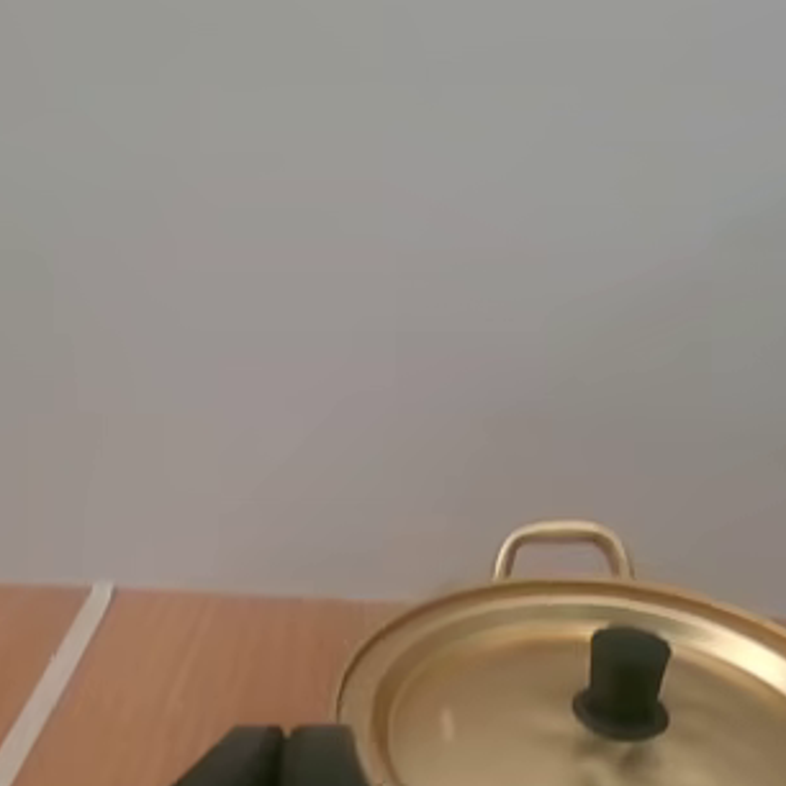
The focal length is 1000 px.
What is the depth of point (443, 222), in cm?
42.8
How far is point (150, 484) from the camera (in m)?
0.48
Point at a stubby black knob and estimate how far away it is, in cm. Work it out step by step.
Position in the image: (620, 705)
Opposite edges: (620, 738), (624, 627)
Span in the image = sqrt((624 - 620)**2 + (738 - 627)**2) = 111 px
True span ~ 3.1 cm
Distance = focal length * true span / span in the image = 1000 * 3.1 / 111 = 27.9 cm
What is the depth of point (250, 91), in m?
0.41
